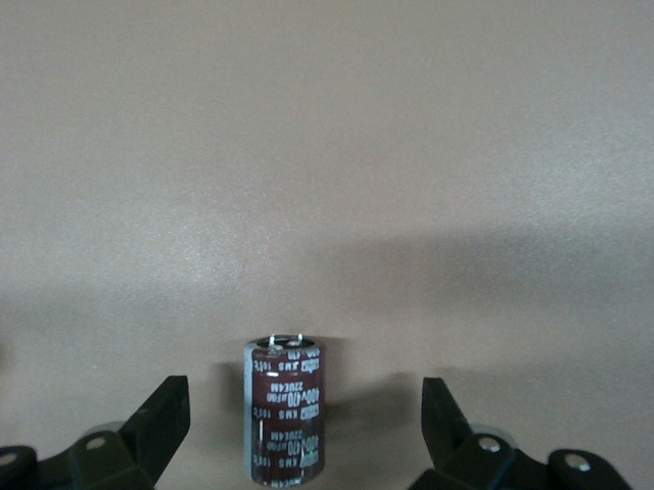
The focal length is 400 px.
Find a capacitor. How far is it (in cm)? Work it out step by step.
Position in the image: (284, 364)
Endpoints: (244, 410), (324, 410)
Size in the image = 324 - 244 = 80 px
True size ~ 2.8 cm
Distance from the camera = focal length * true size / size in the image = 400 * 2.8 / 80 = 14.0 cm
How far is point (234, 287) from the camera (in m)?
0.17
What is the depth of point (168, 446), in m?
0.13
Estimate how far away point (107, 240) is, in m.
0.17
